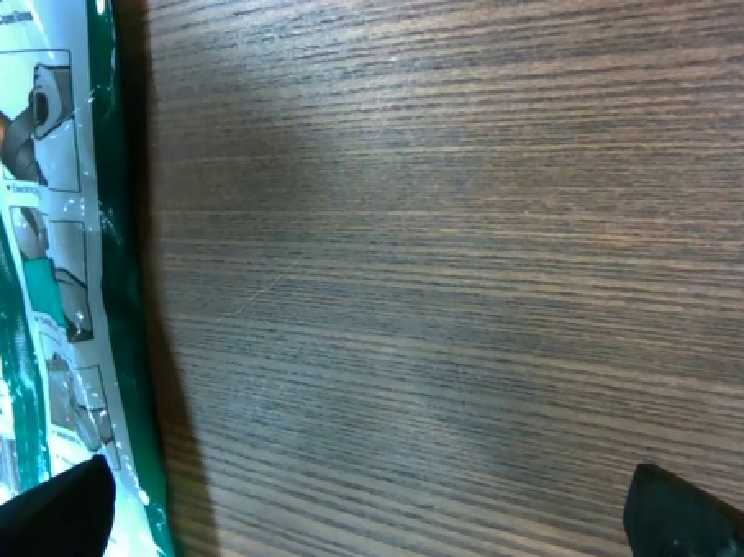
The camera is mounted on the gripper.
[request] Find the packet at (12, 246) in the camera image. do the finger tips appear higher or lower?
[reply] lower
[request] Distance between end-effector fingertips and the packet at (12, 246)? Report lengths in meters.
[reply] 0.163 m
